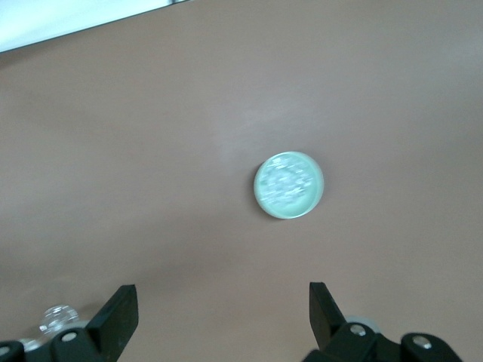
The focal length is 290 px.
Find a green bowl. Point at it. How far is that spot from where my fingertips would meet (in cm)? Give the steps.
Where the fingertips would meet: pixel (223, 288), depth ≈ 16.4 cm
Green bowl: pixel (289, 179), depth ≈ 61.3 cm
Forward = object depth − fingertip depth = 61.3 − 16.4 = 44.9 cm
Right of the fingertips ≈ 10.8 cm
Down from the fingertips ≈ -6.6 cm
Total distance = √(forward² + right² + down²) = √(44.9² + 10.8² + (-6.6)²) = 46.6 cm
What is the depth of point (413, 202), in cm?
67.2
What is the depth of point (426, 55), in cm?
65.7
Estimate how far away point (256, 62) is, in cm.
62.3
